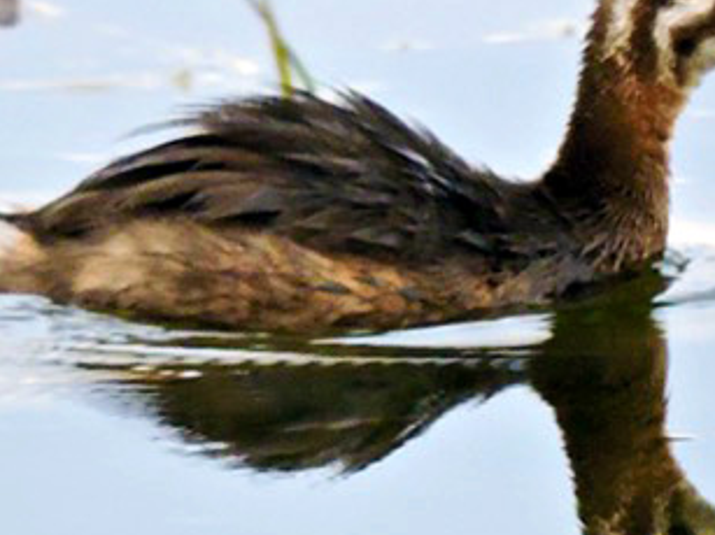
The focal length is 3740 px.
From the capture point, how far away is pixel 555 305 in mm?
10593

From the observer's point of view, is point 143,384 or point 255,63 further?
point 255,63

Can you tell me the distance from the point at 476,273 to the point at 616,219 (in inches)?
26.2

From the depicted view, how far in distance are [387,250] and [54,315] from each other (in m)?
0.92

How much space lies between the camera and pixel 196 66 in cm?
1189

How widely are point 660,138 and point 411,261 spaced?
1.19 m

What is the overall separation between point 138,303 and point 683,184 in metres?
2.12

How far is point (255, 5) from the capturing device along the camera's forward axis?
11410mm

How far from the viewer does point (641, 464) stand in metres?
9.10

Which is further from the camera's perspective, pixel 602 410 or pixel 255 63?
pixel 255 63

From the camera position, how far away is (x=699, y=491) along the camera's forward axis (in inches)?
349

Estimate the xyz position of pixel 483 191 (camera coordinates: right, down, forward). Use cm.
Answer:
(35, -21, 1052)

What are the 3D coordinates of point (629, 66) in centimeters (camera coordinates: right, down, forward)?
(81, -60, 1103)

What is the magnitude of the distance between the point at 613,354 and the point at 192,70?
2260mm

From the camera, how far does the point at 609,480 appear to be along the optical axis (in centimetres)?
900

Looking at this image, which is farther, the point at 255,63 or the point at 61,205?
the point at 255,63

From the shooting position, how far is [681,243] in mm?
11037

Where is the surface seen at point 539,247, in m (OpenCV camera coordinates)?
(0.51, -0.06, 10.57)

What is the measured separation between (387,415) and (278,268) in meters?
0.82

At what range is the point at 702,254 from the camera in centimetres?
1092

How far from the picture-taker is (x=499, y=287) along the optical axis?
34.2 feet
